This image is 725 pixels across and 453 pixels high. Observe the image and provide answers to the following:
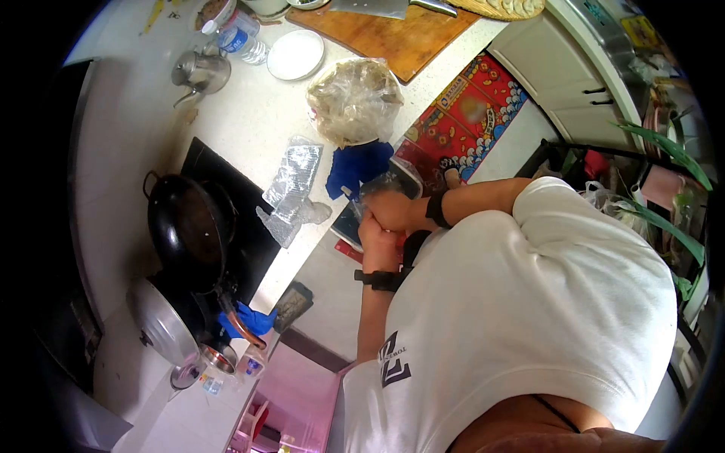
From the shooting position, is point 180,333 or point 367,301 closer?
point 367,301

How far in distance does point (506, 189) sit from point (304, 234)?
478 millimetres

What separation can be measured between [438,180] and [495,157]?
405 millimetres

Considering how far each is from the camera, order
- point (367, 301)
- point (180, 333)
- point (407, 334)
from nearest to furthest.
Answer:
point (407, 334), point (367, 301), point (180, 333)

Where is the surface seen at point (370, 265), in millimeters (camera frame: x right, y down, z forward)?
(1, 42, 444)

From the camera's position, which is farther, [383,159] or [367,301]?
[383,159]

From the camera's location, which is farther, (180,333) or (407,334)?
(180,333)

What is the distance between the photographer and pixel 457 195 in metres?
0.352

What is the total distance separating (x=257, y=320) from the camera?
725mm

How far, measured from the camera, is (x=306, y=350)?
2243mm

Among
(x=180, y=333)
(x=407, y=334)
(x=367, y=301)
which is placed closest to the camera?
(x=407, y=334)

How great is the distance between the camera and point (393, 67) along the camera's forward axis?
0.398m

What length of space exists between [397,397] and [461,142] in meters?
1.313

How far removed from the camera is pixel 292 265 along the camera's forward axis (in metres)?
0.637

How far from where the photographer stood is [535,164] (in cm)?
111.2

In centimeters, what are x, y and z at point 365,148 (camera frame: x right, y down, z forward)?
(-1.0, -20.4, 47.6)

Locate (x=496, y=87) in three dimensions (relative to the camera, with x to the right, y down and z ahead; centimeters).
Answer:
(75.8, -93.3, 100.5)

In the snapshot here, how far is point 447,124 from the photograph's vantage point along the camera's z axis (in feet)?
3.700

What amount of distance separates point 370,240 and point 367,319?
0.510 ft

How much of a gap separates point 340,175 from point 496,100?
119.3cm

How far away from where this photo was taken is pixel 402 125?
470 millimetres

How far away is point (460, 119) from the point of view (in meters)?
1.117

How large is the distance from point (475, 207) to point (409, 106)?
0.937ft
